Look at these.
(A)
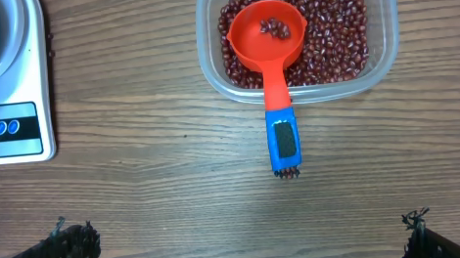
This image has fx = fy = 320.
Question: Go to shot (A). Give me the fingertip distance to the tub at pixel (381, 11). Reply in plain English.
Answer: The gap is 0.228 m.

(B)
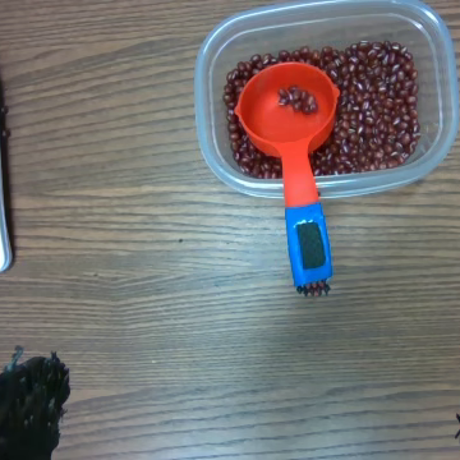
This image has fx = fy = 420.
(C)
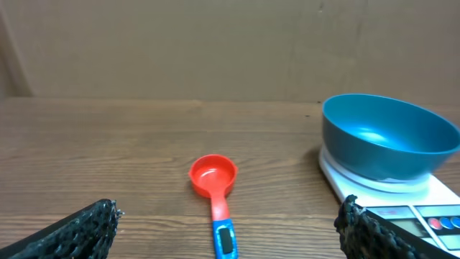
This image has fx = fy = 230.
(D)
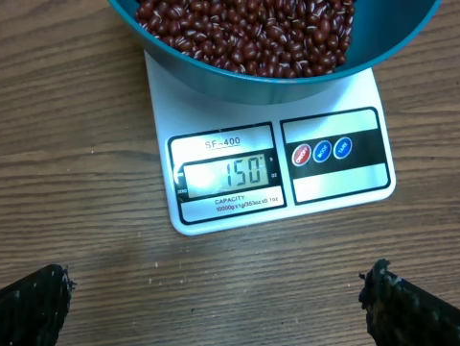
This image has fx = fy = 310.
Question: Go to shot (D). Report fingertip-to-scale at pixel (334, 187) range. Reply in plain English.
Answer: roughly 0.134 m

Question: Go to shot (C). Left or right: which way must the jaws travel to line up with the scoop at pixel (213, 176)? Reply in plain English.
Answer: Confirmed: left.

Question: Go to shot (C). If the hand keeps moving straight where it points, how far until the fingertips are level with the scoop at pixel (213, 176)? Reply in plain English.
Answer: Around 0.205 m to go.

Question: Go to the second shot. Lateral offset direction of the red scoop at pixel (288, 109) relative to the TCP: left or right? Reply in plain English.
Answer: Right, no doubt.

